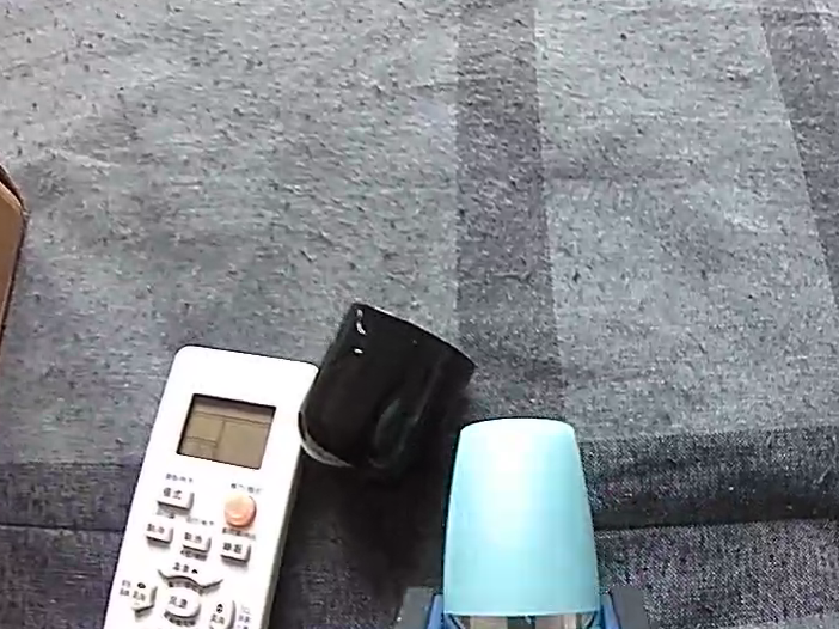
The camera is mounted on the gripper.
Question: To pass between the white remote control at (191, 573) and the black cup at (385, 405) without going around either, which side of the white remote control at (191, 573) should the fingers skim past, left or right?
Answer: right

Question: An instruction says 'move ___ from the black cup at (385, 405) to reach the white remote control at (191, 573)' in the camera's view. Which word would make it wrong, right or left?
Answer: right

